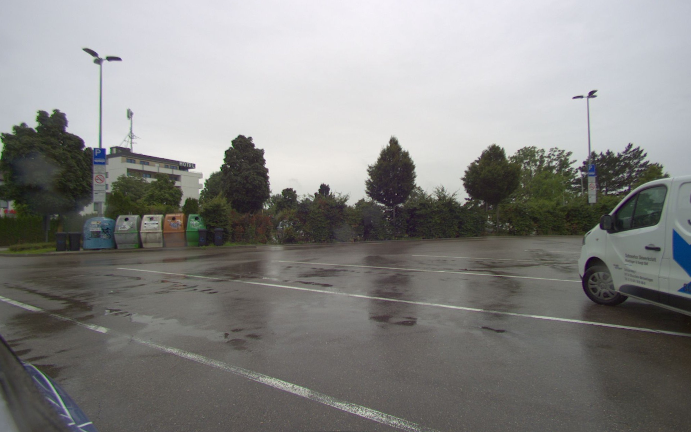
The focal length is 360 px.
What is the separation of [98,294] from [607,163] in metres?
61.7

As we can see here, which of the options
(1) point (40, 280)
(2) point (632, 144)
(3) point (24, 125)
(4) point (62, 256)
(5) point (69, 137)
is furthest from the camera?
(2) point (632, 144)

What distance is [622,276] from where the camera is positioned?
5555 millimetres

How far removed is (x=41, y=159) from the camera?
61.5 feet

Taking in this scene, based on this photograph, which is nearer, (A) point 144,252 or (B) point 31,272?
(B) point 31,272

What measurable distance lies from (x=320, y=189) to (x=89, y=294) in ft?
182

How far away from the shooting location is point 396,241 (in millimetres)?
22772

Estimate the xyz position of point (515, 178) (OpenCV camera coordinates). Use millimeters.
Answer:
(11699, -2348, 23985)

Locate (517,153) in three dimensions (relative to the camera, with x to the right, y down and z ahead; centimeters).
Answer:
(2968, -999, 6014)

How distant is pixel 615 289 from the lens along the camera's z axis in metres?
5.63

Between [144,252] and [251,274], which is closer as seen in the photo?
[144,252]

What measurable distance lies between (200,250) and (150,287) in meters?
3.34

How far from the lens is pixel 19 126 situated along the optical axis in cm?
1943

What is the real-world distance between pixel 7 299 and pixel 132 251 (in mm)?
10929

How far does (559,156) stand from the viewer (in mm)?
59324

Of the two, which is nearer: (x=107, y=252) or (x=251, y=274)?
(x=107, y=252)

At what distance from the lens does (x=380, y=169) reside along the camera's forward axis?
22596 millimetres

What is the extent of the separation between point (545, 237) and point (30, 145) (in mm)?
31462

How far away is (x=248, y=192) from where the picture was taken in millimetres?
23383

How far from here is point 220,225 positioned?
759 inches

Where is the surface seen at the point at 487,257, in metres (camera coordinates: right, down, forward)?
(5.31, 1.49, 12.93)

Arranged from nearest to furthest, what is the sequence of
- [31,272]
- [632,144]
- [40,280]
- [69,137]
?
[40,280] < [31,272] < [69,137] < [632,144]

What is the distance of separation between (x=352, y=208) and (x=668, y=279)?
18.7m
